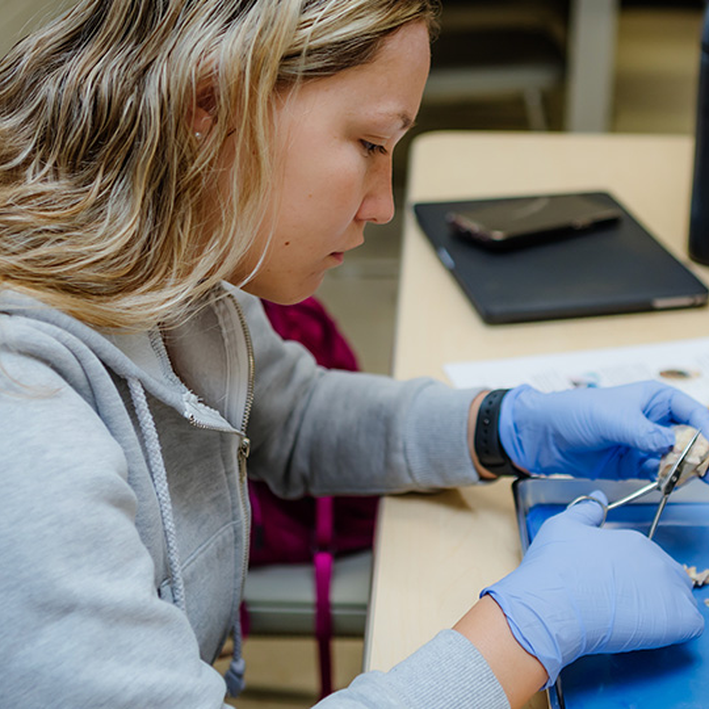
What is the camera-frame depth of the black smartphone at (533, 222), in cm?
132.7
